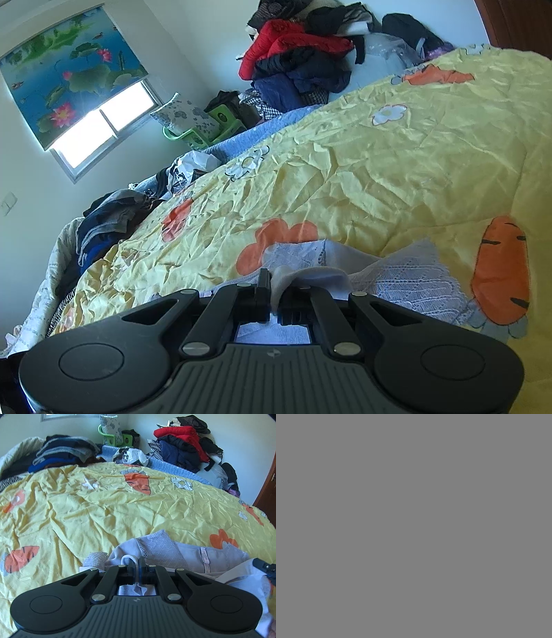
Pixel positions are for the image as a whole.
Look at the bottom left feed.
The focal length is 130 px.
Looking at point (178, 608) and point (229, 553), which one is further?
point (229, 553)

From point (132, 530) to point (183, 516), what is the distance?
0.469 ft

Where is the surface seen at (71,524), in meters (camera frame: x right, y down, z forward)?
(-0.121, -0.007, 0.219)

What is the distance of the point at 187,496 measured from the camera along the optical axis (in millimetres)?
395

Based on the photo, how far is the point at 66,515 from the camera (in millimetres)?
233

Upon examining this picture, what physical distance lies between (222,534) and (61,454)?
0.593m

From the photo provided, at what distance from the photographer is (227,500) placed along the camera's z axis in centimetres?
45.4

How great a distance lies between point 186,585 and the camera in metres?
0.070

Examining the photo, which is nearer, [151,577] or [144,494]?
[151,577]

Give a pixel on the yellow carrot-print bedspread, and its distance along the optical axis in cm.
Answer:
(103,510), 26.1 cm

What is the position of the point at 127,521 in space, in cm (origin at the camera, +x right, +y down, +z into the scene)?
(-1.7, -1.4, 25.8)

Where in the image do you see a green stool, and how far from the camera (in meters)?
[112,440], 1.504 meters

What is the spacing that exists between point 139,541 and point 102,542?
60 mm

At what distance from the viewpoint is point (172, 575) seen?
87 millimetres

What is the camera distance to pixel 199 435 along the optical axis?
3.634ft

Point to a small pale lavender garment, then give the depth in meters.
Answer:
(172, 553), 0.209 meters

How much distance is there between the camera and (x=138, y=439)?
77.00 inches

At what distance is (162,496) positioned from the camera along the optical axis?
351 mm

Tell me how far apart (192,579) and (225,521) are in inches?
13.73

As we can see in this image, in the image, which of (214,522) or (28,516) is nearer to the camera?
(28,516)
